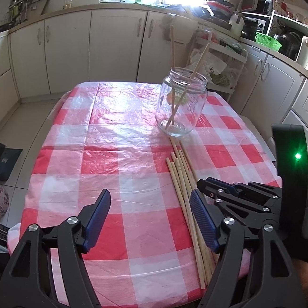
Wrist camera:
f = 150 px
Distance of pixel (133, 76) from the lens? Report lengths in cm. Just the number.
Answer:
97.7
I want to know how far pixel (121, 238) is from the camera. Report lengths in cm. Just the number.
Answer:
14.0
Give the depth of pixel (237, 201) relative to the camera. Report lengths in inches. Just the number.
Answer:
4.9
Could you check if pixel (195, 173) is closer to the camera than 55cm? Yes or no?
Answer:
yes
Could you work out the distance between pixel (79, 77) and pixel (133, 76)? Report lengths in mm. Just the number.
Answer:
419
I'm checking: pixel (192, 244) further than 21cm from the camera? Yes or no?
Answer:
no
